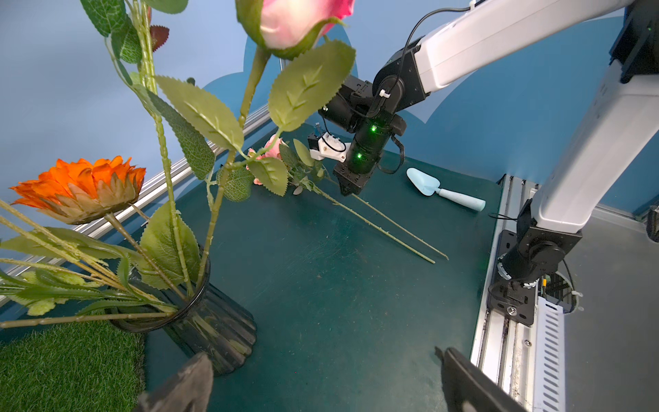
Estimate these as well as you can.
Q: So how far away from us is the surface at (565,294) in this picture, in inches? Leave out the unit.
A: 17.0
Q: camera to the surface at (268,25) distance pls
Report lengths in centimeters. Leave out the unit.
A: 9.4
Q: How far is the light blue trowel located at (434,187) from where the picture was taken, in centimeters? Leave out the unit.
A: 57.9
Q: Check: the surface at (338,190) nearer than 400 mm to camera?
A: No.
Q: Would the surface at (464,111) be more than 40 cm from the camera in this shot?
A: Yes.
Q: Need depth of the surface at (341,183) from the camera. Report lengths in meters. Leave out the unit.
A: 0.466
